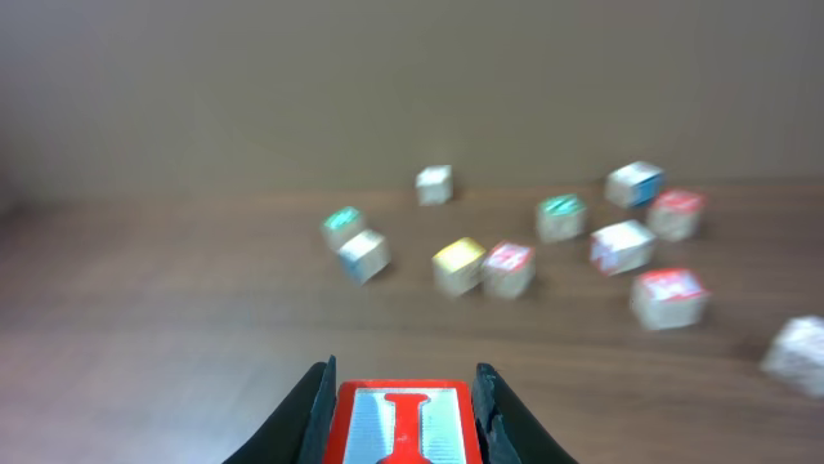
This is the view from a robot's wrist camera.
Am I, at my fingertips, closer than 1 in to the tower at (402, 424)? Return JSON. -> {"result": true}
